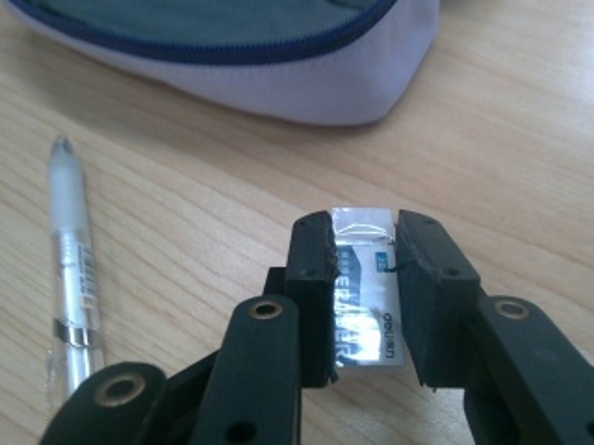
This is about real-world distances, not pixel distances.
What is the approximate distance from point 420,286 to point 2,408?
0.386 feet

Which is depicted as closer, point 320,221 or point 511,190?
point 320,221

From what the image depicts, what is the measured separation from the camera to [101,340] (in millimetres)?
122

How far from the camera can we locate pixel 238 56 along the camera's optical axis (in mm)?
129

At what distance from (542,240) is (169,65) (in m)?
0.137

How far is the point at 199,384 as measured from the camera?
65mm

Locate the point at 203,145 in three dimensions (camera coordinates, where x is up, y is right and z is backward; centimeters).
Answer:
(3.1, -3.7, -16.6)

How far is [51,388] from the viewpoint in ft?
0.380

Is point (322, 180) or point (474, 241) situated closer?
point (474, 241)

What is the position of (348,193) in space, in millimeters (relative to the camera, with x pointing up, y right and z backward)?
(10, 18, -143)

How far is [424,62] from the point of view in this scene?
0.180 m

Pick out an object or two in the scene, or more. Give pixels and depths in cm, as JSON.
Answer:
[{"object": "shiny wrapper", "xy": [362, 297], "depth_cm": 8.9}]

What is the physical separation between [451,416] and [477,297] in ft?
0.155

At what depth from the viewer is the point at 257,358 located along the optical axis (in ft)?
0.194

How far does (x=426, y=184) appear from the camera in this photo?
0.141 meters

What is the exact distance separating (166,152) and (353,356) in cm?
12.0

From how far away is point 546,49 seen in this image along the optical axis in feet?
0.575

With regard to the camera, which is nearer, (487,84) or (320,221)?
(320,221)
